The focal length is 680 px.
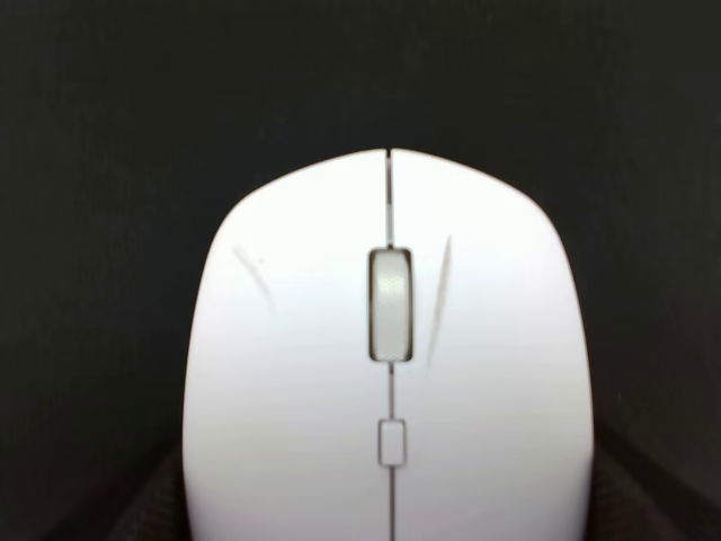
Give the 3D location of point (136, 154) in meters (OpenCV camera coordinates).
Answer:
(-0.036, -0.019, 0.108)

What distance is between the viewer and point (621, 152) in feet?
0.39

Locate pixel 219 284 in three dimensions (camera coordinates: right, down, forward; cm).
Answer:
(-2.2, 0.1, 10.0)

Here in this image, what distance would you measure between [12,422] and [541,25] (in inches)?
4.25

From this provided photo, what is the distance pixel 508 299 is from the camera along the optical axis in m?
0.10

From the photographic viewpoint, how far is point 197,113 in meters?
0.11

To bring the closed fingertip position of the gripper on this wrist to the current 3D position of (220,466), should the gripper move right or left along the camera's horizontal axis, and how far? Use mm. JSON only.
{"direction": "left", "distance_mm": 24}

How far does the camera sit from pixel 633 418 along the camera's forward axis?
128 millimetres

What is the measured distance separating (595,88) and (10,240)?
9.8 cm

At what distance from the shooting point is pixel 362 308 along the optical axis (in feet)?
0.32

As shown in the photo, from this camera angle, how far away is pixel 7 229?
10.7 centimetres

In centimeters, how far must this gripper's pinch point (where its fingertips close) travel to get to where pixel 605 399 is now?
4.1

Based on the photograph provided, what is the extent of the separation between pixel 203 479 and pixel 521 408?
47 mm

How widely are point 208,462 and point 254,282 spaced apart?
0.03 metres

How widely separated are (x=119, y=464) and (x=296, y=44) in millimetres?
75

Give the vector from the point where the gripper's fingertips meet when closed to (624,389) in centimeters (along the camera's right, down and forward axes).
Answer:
(4.4, -0.9, 0.3)

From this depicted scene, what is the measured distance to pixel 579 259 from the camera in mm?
121

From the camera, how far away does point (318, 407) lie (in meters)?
0.10

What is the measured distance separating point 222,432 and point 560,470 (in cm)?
4.8

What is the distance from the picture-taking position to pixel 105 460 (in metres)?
0.12

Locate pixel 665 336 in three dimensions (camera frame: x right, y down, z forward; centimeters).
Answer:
(5.5, 1.1, 12.7)
